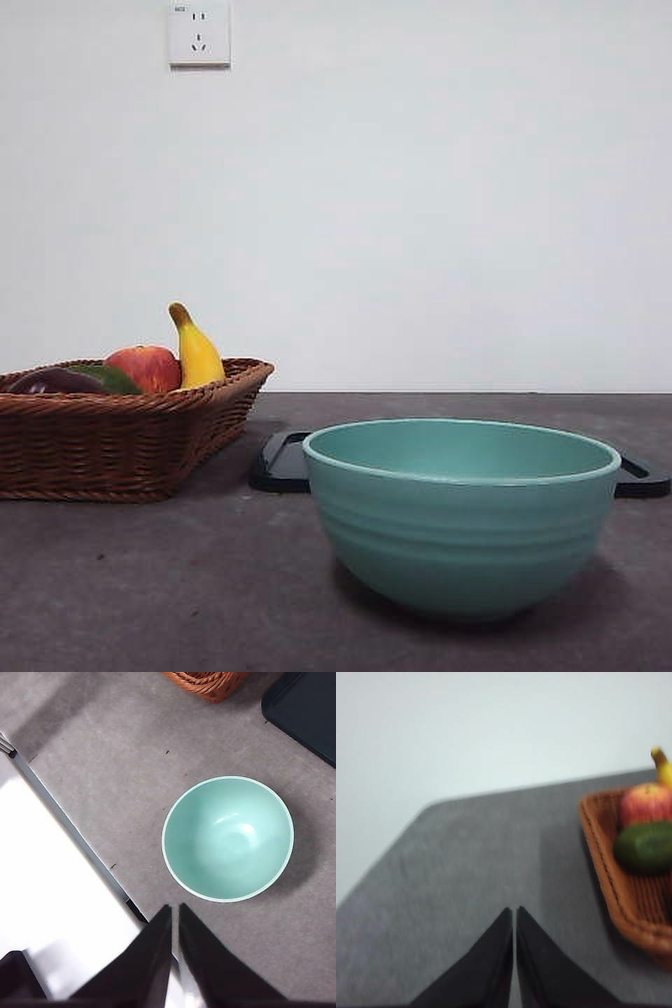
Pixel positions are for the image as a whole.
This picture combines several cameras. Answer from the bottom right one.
Prompt: Assess if the point at (421,933) is at a larger distance from the camera than the point at (523,992). Write 1 for yes and 0 for no.
Response: 1

Prompt: For this image, is the camera closer to the point at (457,704) or not, when compared with the tabletop at (482,862)? Write 1 for yes and 0 for no.
Response: 0

Prompt: Estimate the distance from the camera to the point at (431,793). In cm, please.
Response: ~74.7 centimetres

Prompt: How far from the camera would you say the point at (379,764) is, in cm?
Response: ~72.2 centimetres

Prompt: Which sits further from the lens, the point at (560,821) or the point at (575,792)?
Response: The point at (575,792)

Prompt: Measure how far the point at (560,821) and the tabletop at (482,862) are from each other. In cm, please.
Response: ~15.9 centimetres

Prompt: distance the point at (431,793) and the point at (523,992)
In cm, please.
Response: ~68.1 centimetres

